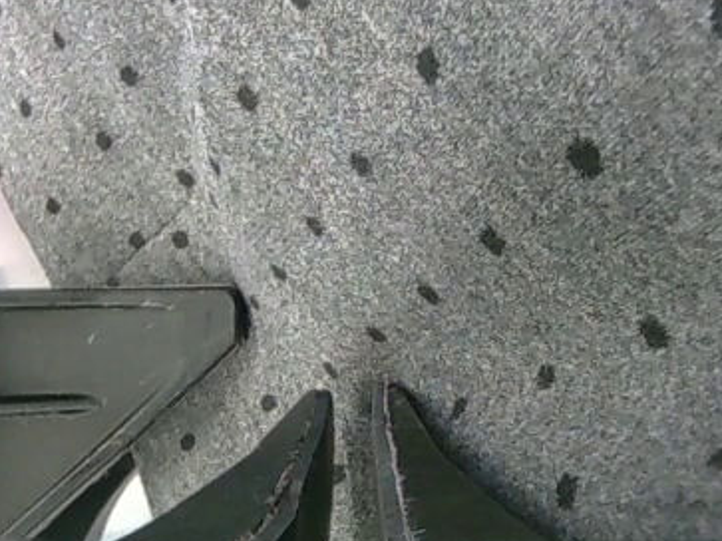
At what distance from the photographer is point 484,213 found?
0.372 ft

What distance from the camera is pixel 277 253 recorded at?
0.15m

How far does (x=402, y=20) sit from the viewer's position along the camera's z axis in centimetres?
11.3

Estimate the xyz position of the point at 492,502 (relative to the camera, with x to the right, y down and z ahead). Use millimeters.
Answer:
(15, 26, 87)

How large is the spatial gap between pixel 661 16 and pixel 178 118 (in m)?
0.11

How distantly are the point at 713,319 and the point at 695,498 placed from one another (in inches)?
0.98

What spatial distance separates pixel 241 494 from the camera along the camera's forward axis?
91 mm

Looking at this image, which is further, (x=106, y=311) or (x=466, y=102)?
(x=106, y=311)

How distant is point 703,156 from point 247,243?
0.310ft

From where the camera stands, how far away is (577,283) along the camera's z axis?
0.11 metres

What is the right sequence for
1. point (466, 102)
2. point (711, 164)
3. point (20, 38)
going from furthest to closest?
1. point (20, 38)
2. point (466, 102)
3. point (711, 164)

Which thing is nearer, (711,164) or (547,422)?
(711,164)

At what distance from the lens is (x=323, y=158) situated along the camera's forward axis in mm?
135

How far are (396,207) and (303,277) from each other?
3.1 centimetres

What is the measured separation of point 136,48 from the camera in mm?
168

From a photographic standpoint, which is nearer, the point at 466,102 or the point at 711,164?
the point at 711,164

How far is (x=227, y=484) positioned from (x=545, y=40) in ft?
0.22

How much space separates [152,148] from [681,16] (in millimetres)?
121

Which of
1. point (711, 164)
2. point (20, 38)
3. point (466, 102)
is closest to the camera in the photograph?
point (711, 164)

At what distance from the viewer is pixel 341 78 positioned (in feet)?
0.41

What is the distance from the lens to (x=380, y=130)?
0.404ft

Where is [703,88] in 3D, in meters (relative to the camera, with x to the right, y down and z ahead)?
(0.037, -0.020, 0.084)

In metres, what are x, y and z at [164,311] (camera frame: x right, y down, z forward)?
(-0.041, 0.009, 0.164)
